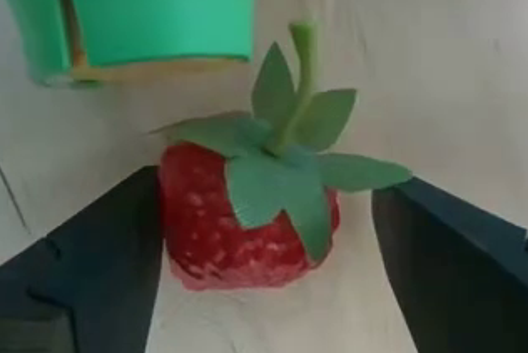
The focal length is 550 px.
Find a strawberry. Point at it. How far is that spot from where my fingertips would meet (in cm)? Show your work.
Where the fingertips would meet: at (285, 192), depth ≈ 10.9 cm
Strawberry: at (251, 188), depth ≈ 9.1 cm
Forward = object depth − fingertip depth = 9.1 − 10.9 = -1.8 cm
Right of the fingertips ≈ -0.7 cm
Down from the fingertips ≈ -0.4 cm
Straight-line distance = √(forward² + right² + down²) = √((-1.8)² + (-0.7)² + (-0.4)²) = 2.0 cm
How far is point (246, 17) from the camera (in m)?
0.08
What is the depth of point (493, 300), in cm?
6.8
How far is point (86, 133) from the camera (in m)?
0.11
